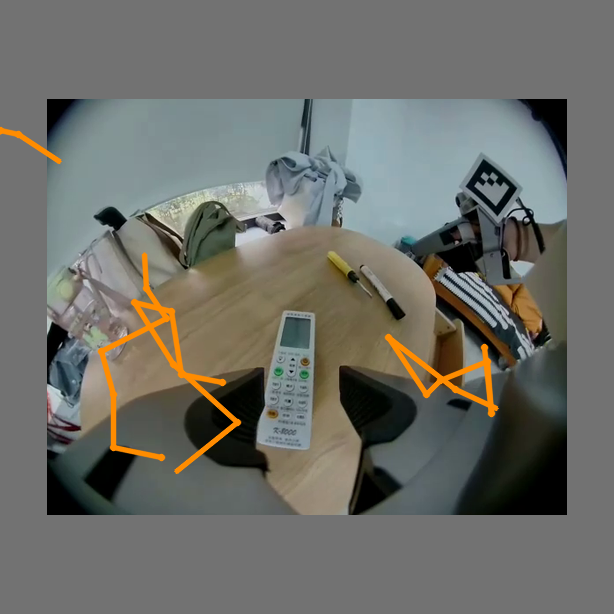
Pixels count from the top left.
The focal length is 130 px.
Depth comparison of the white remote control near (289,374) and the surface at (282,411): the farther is the white remote control near (289,374).
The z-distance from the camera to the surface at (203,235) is 25 cm.
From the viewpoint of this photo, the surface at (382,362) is 16 cm away.
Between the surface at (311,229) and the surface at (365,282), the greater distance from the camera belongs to the surface at (311,229).
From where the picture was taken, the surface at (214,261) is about 28 cm away.
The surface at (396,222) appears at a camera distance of 110 cm.
